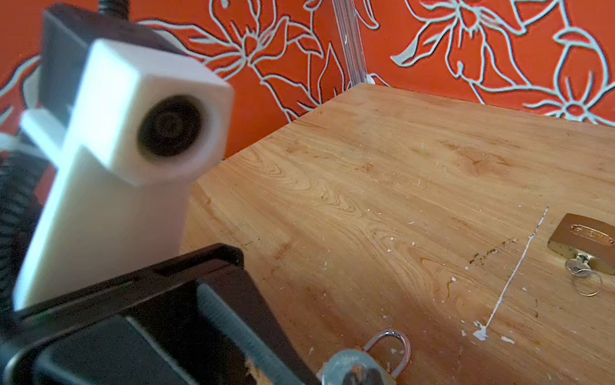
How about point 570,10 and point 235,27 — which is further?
point 235,27

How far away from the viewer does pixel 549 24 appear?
1.435 ft

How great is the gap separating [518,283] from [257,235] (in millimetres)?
326

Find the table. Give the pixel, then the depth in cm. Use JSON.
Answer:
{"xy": [412, 167], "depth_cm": 47.8}

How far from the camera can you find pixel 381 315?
311 millimetres

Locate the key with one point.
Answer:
(345, 366)

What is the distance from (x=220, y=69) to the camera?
706mm

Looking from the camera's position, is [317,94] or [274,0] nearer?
[274,0]

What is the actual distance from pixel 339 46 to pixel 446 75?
0.968 feet

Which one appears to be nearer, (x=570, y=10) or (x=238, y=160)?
(x=570, y=10)

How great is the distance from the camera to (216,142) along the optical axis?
4.50 inches

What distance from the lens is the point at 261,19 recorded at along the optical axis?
0.713 meters

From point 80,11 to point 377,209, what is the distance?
373mm

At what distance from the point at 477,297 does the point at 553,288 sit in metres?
0.067

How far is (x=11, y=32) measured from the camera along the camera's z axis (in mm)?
550

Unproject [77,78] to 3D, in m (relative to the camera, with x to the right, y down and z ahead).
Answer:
(-0.056, -0.027, 0.095)

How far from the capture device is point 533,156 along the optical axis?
40.5cm

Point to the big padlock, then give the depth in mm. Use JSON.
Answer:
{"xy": [588, 242], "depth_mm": 270}

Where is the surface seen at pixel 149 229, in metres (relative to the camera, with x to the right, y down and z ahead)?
(-0.055, 0.013, 0.131)

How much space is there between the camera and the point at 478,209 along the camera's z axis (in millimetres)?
371
